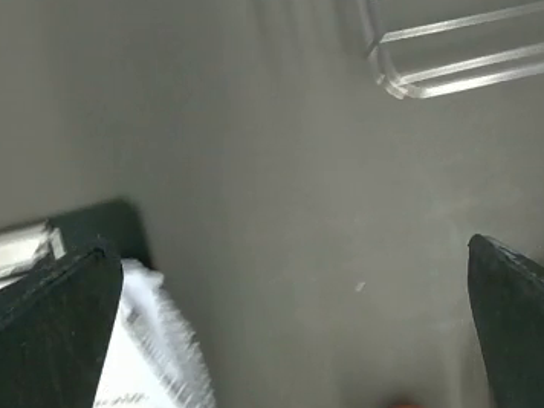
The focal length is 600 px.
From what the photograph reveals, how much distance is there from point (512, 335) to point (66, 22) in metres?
0.38

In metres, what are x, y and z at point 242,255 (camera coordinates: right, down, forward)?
(-0.021, 0.037, 0.432)

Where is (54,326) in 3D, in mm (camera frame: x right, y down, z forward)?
(-40, 22, 111)

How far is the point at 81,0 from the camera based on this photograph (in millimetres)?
403

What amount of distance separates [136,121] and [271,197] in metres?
0.11

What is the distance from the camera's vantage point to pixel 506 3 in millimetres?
422

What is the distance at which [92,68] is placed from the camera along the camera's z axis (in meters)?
0.41

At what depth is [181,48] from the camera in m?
0.41

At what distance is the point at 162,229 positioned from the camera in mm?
426

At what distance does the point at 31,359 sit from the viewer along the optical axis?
0.10 meters

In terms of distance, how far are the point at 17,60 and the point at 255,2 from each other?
0.551ft

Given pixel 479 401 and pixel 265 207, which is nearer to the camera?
pixel 265 207

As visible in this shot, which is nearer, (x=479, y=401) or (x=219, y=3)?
(x=219, y=3)

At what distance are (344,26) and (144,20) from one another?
140 millimetres

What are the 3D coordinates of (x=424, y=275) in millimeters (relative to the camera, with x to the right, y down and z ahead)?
(113, 53, 443)

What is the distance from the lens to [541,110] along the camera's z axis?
1.421 ft

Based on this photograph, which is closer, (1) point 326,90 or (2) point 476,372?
(1) point 326,90

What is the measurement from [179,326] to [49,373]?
0.29 m

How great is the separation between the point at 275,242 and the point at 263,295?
0.04 meters

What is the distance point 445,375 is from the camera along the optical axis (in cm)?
45.3

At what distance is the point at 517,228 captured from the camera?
443 mm
